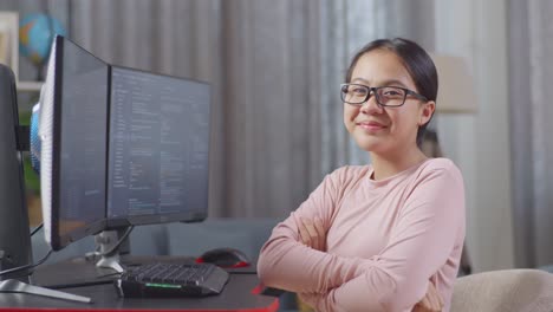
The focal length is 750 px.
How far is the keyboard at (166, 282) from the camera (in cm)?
122.9
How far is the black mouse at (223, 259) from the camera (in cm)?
179.1
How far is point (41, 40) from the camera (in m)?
3.496
